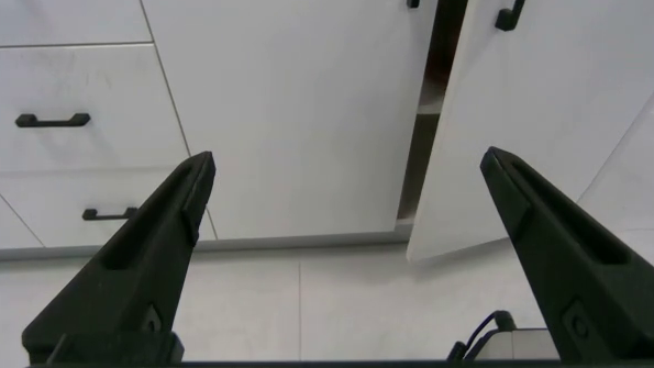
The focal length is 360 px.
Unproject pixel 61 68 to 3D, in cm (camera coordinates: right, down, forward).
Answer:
(-38.9, -16.9, 52.5)

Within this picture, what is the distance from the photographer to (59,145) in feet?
2.008

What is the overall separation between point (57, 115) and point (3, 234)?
37.5 centimetres

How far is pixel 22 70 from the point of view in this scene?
1.728ft

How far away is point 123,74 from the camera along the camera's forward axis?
534 mm

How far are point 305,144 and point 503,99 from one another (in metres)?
0.330

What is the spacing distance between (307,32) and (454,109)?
25.3cm

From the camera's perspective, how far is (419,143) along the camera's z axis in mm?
695

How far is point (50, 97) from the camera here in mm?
554

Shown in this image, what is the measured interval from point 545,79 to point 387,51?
25.6cm

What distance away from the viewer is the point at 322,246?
2.928 ft

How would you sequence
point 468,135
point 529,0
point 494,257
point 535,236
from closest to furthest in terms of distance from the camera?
point 535,236 → point 529,0 → point 468,135 → point 494,257

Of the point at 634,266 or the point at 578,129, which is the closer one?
the point at 634,266

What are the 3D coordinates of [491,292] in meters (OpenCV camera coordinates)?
(0.371, 0.245, 0.811)

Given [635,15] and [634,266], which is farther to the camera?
[635,15]

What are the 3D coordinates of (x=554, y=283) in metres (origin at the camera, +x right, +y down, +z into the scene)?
(0.058, 0.025, 0.091)

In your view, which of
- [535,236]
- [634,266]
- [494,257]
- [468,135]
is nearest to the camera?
[634,266]

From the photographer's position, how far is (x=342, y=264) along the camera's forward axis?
86.0 centimetres

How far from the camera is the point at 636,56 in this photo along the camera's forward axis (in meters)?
0.560

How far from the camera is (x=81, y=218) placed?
700 mm

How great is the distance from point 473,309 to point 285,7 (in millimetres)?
699

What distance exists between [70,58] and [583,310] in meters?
0.643
